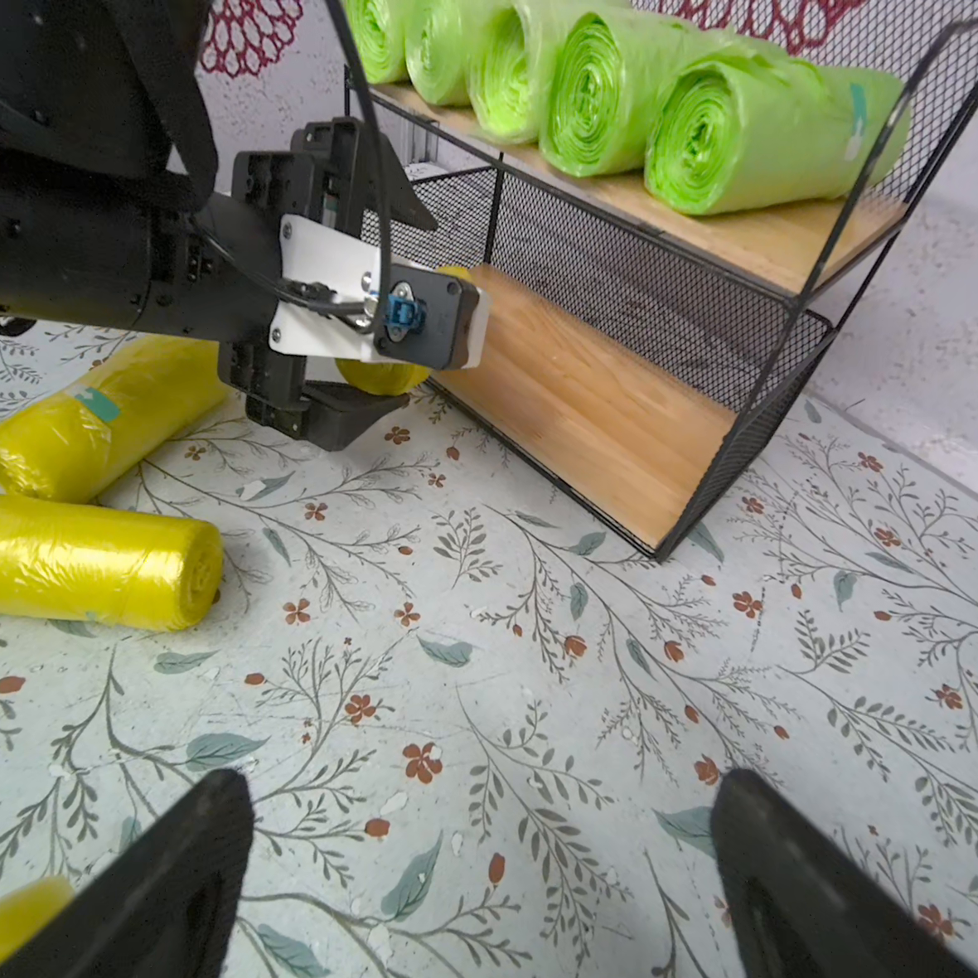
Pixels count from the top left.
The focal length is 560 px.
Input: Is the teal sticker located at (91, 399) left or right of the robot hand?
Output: left
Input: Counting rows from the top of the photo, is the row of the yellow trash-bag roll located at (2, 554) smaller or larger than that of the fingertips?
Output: smaller
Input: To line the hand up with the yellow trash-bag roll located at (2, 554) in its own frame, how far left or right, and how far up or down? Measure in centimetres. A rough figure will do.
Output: left 20 cm, down 4 cm
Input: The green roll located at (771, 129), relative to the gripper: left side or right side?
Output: right
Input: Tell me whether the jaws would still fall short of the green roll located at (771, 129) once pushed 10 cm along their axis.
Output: yes
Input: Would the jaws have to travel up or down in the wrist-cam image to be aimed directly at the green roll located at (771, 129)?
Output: up
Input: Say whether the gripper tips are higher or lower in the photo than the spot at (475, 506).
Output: lower
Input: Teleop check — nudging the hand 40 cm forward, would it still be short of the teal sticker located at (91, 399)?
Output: no
